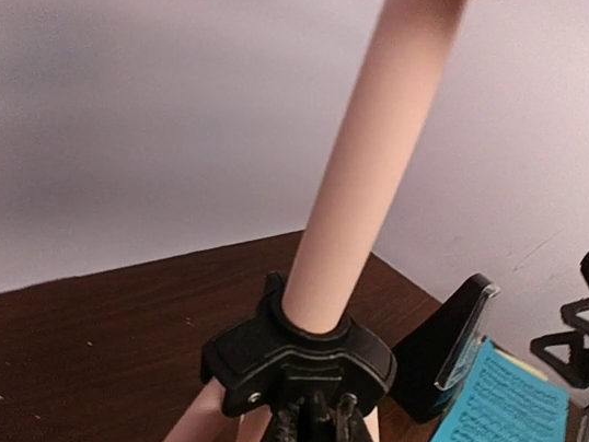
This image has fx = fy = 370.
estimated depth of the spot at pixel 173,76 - 467 mm
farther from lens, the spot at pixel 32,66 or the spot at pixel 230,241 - the spot at pixel 230,241
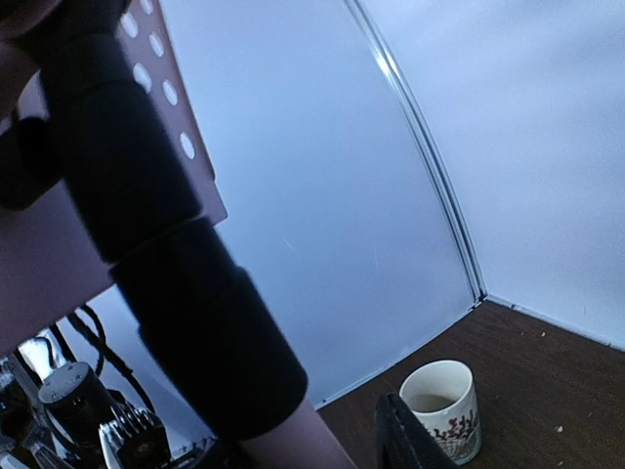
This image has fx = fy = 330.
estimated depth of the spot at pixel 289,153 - 619 mm
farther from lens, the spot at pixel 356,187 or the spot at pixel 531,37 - the spot at pixel 356,187
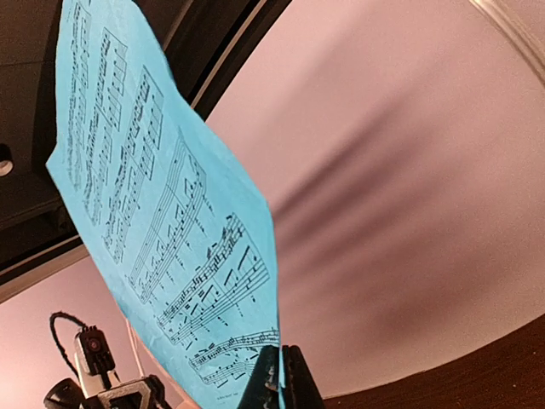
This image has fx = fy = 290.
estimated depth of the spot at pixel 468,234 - 517 mm
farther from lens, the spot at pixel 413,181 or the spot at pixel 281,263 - the spot at pixel 281,263
